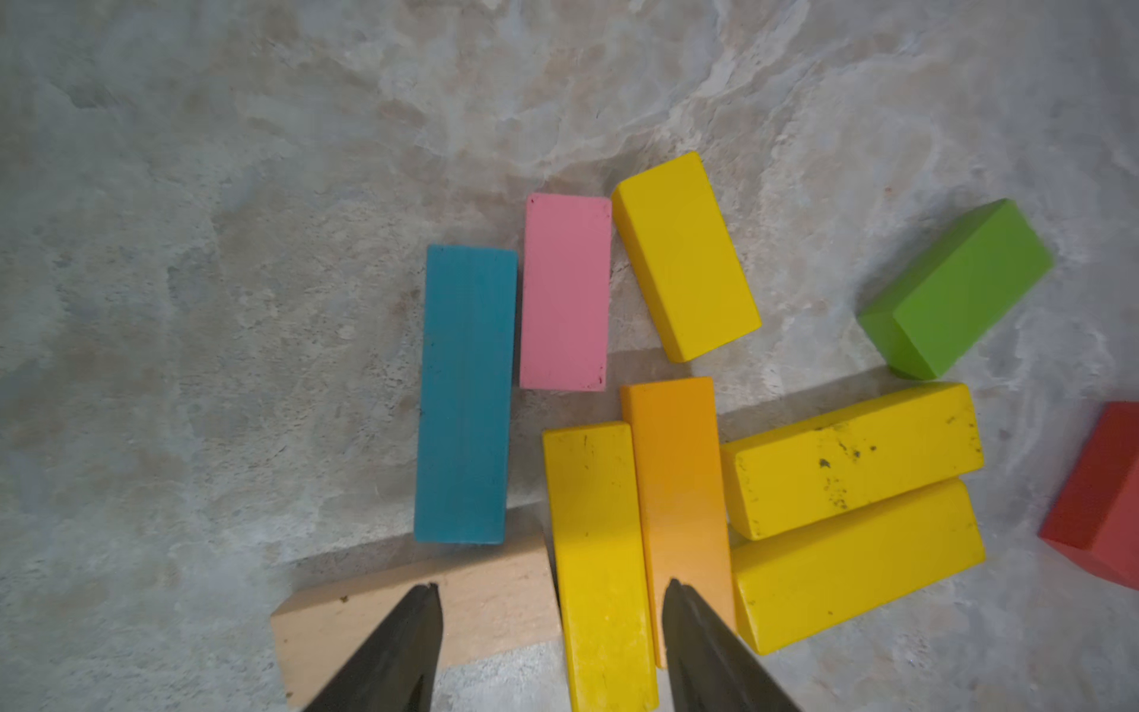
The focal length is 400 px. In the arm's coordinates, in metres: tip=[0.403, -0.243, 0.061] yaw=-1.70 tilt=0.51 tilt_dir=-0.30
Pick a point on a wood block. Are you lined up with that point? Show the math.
Wood block: pixel (487, 601)
Spot straight below the gripper: (544, 543)
Error right in the picture ~ -0.018 m
Error up in the picture ~ -0.016 m
Picture right, in the arm's axes = (cos(yaw), sin(yaw)) = (cos(-1.70), sin(-1.70)) = (-0.129, -0.992)
Picture up, in the arm's axes = (-sin(yaw), cos(yaw)) = (0.992, -0.129)
Move = error right * picture right + error up * picture up = -0.018 * (-0.129, -0.992) + (-0.016) * (0.992, -0.129) = (-0.014, 0.020) m
Goal = tip + move = (0.403, -0.243) + (-0.014, 0.020) = (0.389, -0.223) m
Distance to move = sqrt((-0.014)**2 + 0.020**2) = 0.024 m
Lined up (within 0.02 m)? 0.024 >= 0.02, so no
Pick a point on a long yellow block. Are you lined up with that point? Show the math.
Long yellow block: pixel (594, 553)
Spot straight below the gripper: (544, 543)
Error right in the picture ~ 0.017 m
Error up in the picture ~ -0.004 m
Picture right, in the arm's axes = (cos(yaw), sin(yaw)) = (cos(-1.70), sin(-1.70)) = (-0.129, -0.992)
Picture up, in the arm's axes = (-sin(yaw), cos(yaw)) = (0.992, -0.129)
Move = error right * picture right + error up * picture up = 0.017 * (-0.129, -0.992) + (-0.004) * (0.992, -0.129) = (-0.006, -0.016) m
Goal = tip + move = (0.403, -0.243) + (-0.006, -0.016) = (0.397, -0.259) m
Distance to move = sqrt((-0.006)**2 + (-0.016)**2) = 0.017 m
Lined up (within 0.02 m)? 0.017 < 0.02, so yes
